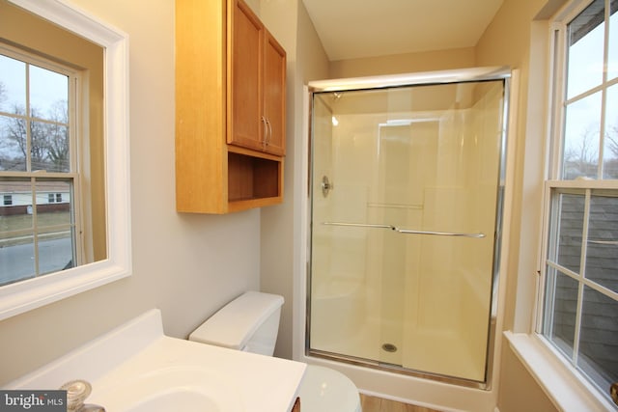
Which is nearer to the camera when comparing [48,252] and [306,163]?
[48,252]

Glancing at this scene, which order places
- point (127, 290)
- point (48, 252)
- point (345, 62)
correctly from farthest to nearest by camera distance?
point (345, 62), point (127, 290), point (48, 252)

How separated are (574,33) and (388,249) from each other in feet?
5.37

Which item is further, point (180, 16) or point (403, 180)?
point (403, 180)

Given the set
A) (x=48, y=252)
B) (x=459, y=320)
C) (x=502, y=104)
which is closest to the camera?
(x=48, y=252)

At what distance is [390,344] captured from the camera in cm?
205

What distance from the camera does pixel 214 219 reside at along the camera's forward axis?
1.30 metres

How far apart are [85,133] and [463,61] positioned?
2.67m

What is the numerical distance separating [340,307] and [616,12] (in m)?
2.14

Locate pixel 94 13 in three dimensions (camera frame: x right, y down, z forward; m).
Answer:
(-0.60, -0.53, 0.75)

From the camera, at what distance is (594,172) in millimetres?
1018

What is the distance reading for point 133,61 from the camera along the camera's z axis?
872 mm

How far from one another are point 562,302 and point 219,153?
1590mm

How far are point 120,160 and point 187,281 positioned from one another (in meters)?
0.57

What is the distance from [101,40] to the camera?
77cm

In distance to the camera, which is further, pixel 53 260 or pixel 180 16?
pixel 180 16

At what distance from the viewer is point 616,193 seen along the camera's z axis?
897mm

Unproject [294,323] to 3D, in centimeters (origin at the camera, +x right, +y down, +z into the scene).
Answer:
(-10, 80, 183)

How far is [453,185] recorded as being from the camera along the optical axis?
2.05 metres

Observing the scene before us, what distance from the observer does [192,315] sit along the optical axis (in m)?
1.19

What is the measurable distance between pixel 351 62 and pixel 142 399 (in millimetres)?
2723

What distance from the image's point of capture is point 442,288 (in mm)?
2176

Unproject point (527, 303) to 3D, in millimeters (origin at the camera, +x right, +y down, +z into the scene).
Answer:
(1116, 498, 1373)
